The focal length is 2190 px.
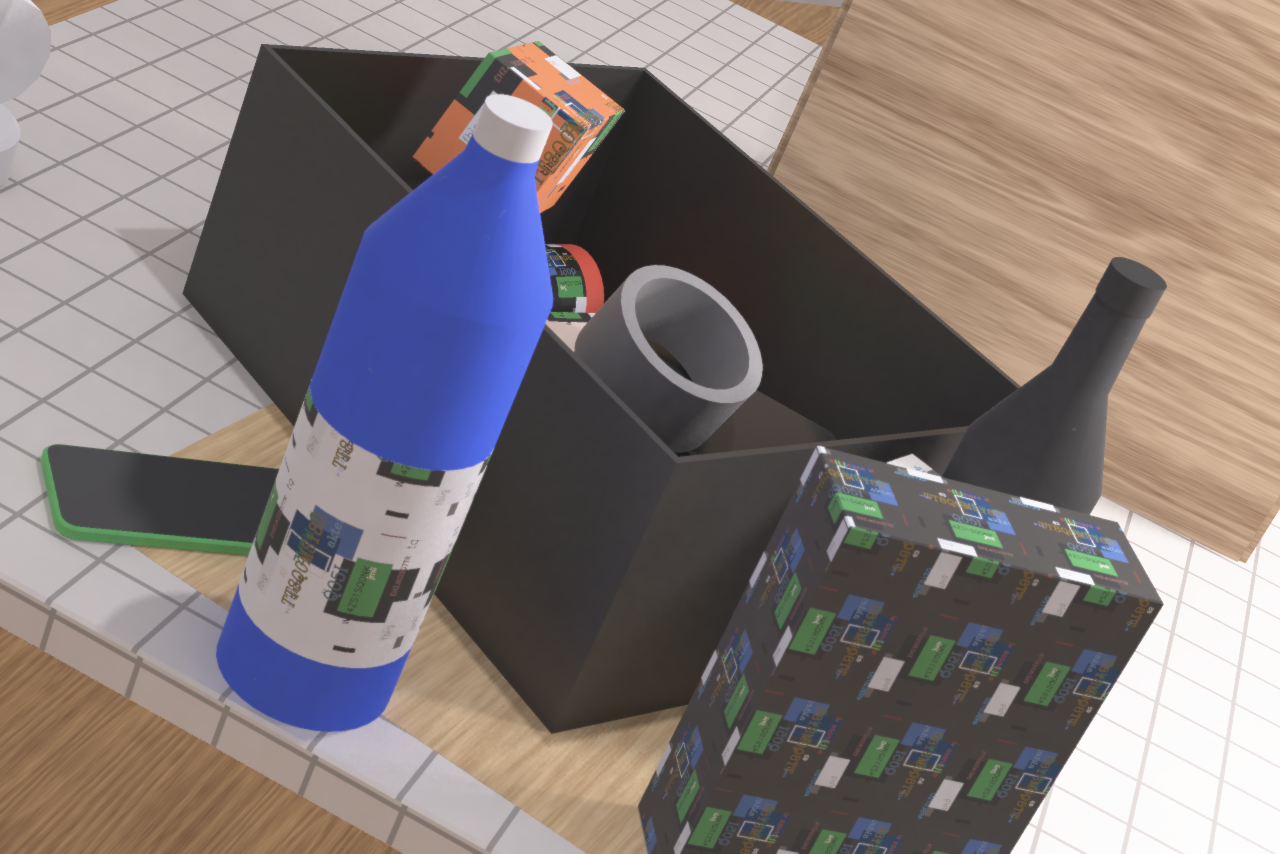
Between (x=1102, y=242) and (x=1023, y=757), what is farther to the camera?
(x=1102, y=242)

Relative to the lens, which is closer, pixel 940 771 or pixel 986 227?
pixel 940 771

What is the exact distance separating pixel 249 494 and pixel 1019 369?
2.039ft

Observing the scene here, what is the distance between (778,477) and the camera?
1078 mm

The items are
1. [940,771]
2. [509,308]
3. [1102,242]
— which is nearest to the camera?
[509,308]

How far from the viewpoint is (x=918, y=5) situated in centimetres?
146.7

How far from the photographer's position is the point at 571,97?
4.085 feet

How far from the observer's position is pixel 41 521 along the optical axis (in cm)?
108.6

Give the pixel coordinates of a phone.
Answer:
(155, 499)

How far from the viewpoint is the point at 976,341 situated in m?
1.550

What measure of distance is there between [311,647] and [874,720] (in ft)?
0.850

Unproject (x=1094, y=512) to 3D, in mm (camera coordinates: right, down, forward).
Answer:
(321, 60, 1543)

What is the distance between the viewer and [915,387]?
1.291 meters

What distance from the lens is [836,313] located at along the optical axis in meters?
1.333

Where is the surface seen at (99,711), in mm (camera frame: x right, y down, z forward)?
(-514, 271, 2079)

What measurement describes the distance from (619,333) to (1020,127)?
43.6 centimetres

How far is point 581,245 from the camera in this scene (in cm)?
149.8

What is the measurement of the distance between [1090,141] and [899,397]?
28.6 cm
